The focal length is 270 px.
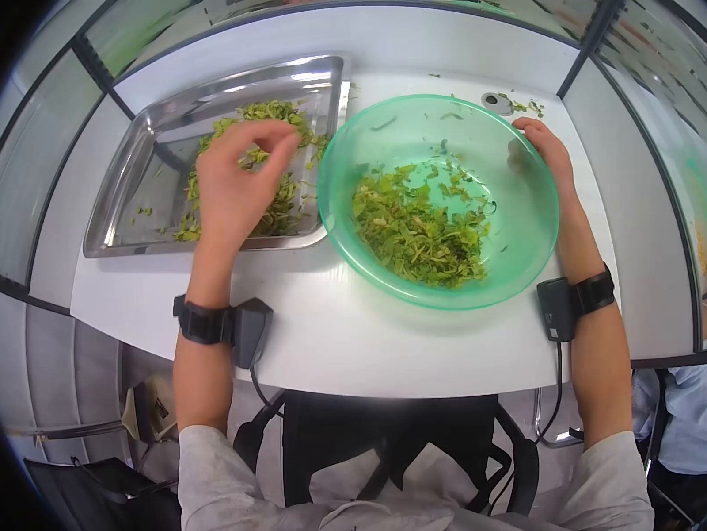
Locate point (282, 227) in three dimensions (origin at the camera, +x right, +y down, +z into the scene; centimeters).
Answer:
(-8.3, -4.4, 30.6)

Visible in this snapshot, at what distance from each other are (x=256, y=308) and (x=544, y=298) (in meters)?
0.290

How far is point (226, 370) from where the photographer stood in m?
0.251

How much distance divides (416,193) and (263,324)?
0.716ft

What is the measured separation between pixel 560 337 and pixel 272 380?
329 millimetres

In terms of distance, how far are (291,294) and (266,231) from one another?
0.078 m

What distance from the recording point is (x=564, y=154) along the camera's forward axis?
0.702 feet

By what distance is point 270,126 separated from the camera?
194mm

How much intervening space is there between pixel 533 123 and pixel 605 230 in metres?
0.203

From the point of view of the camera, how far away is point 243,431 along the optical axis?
1.207 ft

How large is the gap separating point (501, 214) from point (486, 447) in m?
0.510

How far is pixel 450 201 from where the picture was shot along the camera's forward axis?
29.7 cm

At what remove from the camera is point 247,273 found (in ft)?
0.979

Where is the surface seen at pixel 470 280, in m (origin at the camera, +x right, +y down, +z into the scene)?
(0.117, 0.016, 0.255)

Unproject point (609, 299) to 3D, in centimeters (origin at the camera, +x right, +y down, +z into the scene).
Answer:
(26.4, 3.9, 18.6)

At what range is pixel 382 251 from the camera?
0.267 metres

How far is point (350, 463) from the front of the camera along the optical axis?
1.261ft

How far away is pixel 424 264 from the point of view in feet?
0.863
